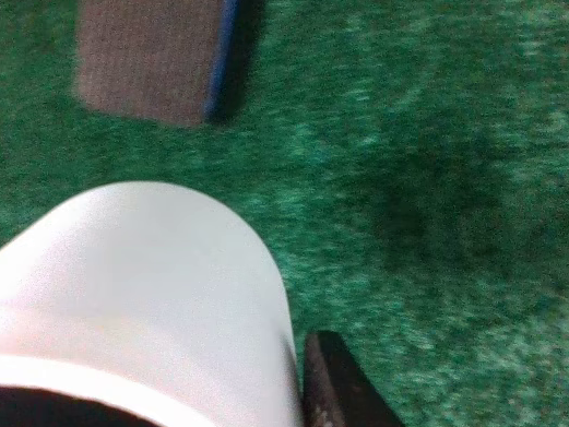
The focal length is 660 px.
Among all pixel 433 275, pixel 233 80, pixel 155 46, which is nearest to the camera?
pixel 155 46

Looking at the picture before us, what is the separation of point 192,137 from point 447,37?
0.380ft

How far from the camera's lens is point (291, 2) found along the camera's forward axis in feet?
0.912

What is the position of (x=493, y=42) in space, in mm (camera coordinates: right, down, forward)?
(87, -71, 282)

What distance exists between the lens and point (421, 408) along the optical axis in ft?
1.065

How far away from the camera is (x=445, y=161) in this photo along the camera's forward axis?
29.4cm

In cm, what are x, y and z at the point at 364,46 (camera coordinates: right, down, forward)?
(3.3, -7.0, 28.2)

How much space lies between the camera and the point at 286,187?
0.298 metres

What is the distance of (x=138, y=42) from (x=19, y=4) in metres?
0.061

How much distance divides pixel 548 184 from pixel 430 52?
7.8 centimetres

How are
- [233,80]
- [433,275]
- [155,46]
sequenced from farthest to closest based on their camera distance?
[433,275]
[233,80]
[155,46]

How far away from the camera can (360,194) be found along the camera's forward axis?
29.9cm

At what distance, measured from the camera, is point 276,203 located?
0.300 m

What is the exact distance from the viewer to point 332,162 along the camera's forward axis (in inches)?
11.61

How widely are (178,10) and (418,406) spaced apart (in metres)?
0.212

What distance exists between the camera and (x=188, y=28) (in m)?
0.258

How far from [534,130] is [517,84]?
2.1cm

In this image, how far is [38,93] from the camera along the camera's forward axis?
0.288m

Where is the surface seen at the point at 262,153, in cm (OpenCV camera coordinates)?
(-1.0, -2.7, 29.4)

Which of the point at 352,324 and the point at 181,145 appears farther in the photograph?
the point at 352,324

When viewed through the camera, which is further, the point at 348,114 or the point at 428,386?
the point at 428,386

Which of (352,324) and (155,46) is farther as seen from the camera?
(352,324)

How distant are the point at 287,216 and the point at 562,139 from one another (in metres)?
0.123
